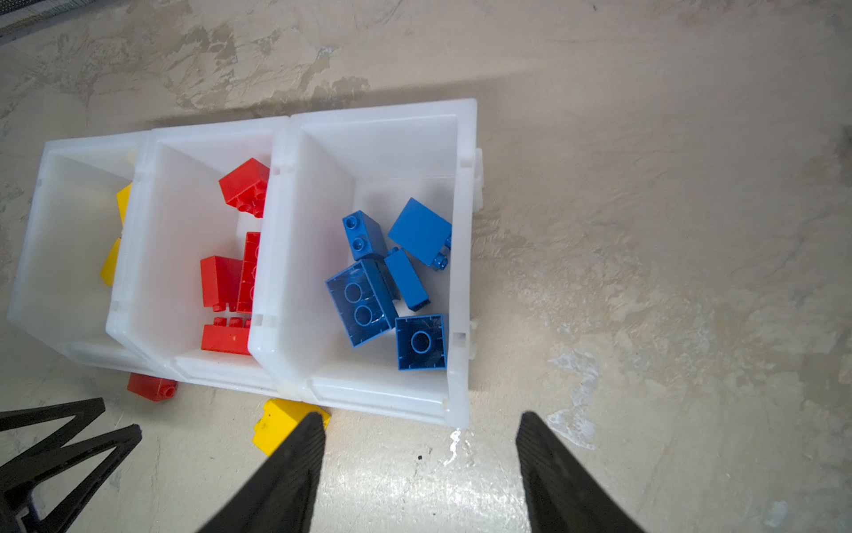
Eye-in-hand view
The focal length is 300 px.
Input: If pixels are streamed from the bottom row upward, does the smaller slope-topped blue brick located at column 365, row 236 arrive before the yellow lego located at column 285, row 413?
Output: No
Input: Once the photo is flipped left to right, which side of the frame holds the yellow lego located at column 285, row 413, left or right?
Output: Right
